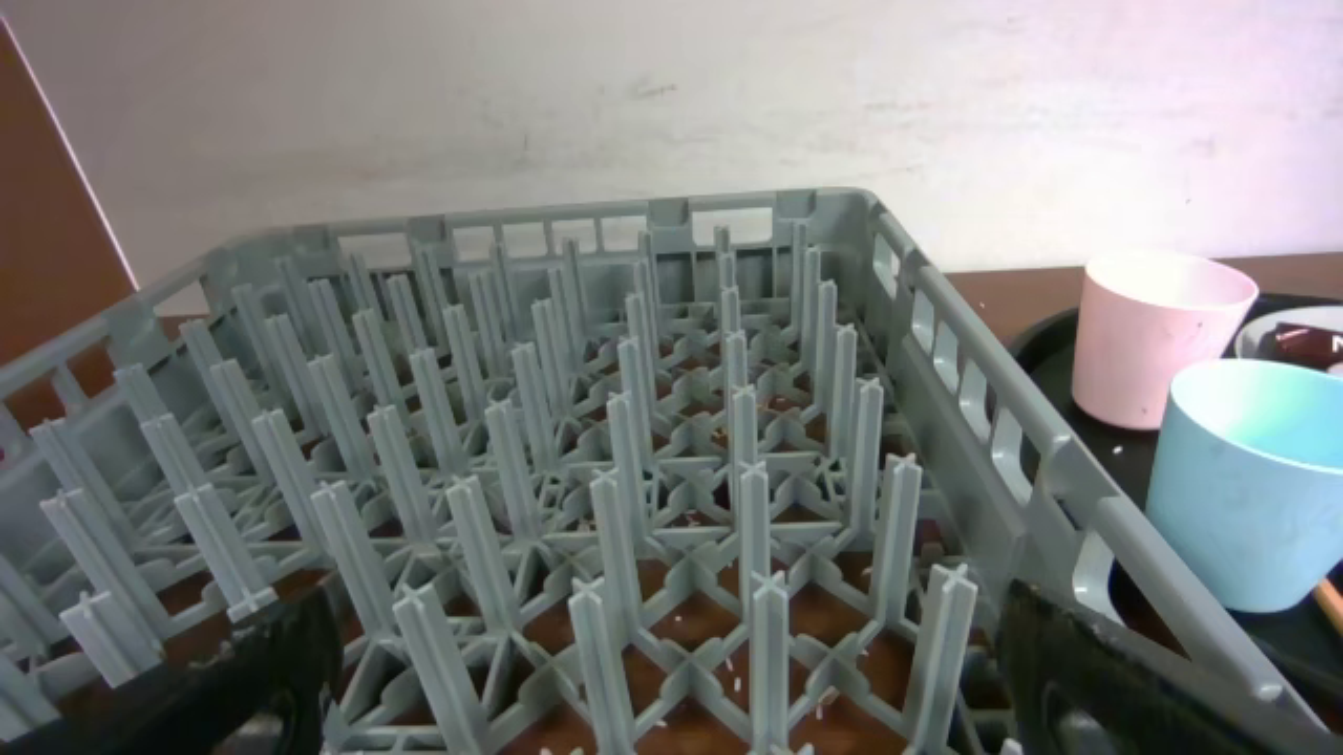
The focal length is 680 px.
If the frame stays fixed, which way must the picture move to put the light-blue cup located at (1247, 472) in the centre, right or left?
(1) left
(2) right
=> (1)
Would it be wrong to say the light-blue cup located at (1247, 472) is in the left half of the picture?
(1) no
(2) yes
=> (2)
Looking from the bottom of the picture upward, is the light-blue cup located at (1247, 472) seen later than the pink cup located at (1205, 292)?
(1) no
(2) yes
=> (1)
